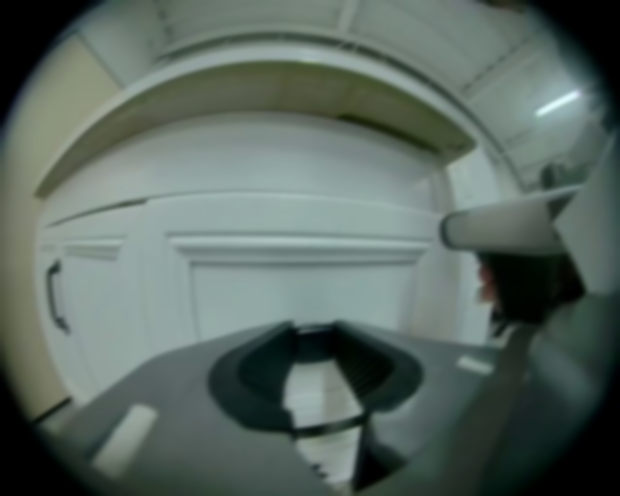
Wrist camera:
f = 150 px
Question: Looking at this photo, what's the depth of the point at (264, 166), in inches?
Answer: Approx. 4.4 inches.

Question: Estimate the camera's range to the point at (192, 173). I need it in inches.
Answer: Approx. 4.0 inches.

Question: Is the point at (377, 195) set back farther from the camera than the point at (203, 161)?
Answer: Yes.

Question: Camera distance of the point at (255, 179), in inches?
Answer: Approx. 4.4 inches.

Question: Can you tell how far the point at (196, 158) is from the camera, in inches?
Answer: Approx. 4.0 inches.

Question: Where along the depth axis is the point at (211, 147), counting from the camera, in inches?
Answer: Approx. 4.1 inches.

